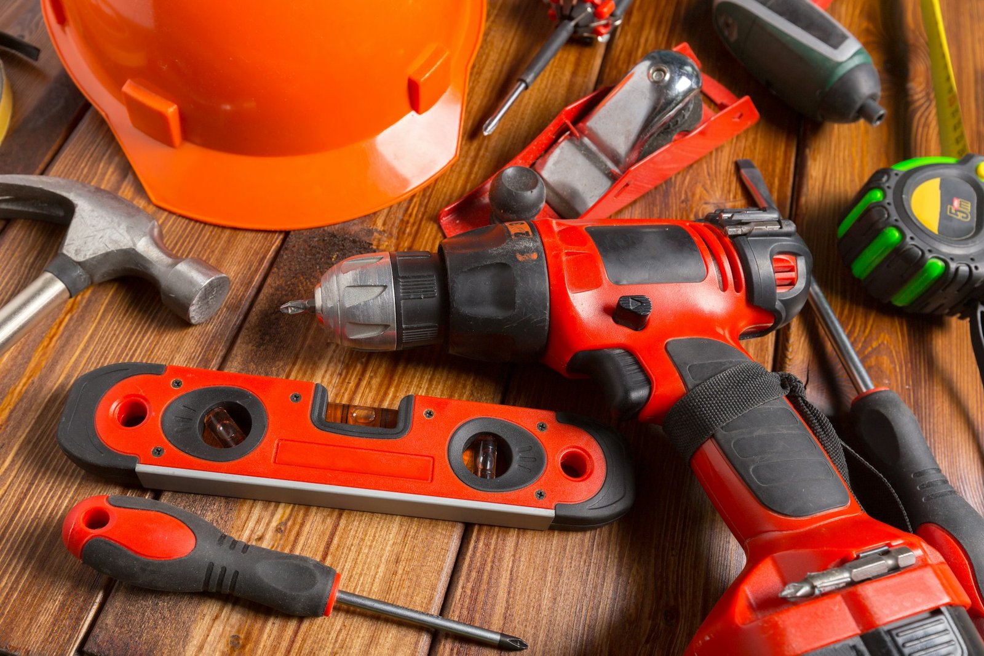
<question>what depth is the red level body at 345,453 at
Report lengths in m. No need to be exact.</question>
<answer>I'd say 0.43 metres.</answer>
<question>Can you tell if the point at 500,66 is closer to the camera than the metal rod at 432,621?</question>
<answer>No</answer>
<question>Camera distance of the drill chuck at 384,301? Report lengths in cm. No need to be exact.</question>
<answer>It's 43 centimetres away.</answer>
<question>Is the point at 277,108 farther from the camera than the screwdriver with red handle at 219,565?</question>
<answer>Yes</answer>
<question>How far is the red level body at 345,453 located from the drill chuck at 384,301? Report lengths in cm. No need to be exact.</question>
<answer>roughly 6 centimetres</answer>
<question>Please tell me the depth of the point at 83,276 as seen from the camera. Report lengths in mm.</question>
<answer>Its depth is about 462 millimetres.</answer>
